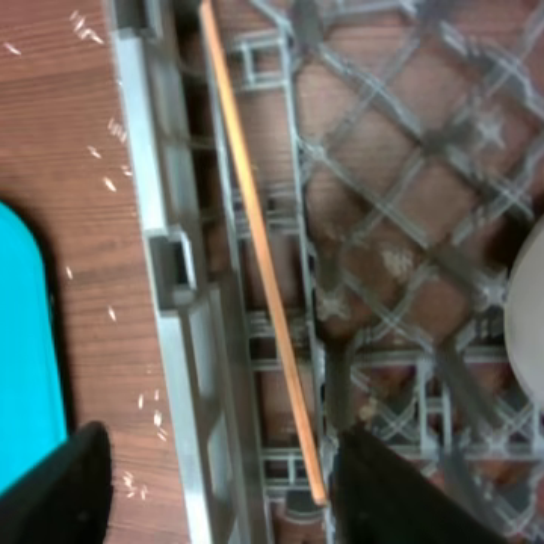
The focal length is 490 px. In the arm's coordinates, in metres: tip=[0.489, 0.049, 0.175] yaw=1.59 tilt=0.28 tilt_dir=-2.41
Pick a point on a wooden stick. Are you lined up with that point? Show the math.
Wooden stick: at (212, 37)
Going straight down, the gripper lands at: (282, 268)
Error right in the picture: about -0.036 m
Error up in the picture: about 0.112 m
Picture right, in the arm's axes = (cos(yaw), sin(yaw)) = (cos(1.59), sin(1.59)) = (-0.019, 1.000)
Picture up, in the arm's axes = (-sin(yaw), cos(yaw)) = (-1.000, -0.019)
Move = error right * picture right + error up * picture up = -0.036 * (-0.019, 1.000) + 0.112 * (-1.000, -0.019) = (-0.111, -0.038) m
Target = tip + move = (0.489, 0.049) + (-0.111, -0.038) = (0.378, 0.011) m
Length of the move = sqrt((-0.111)^2 + (-0.038)^2) = 0.117 m
Lined up (within 0.02 m)? 0.117 >= 0.02, so no
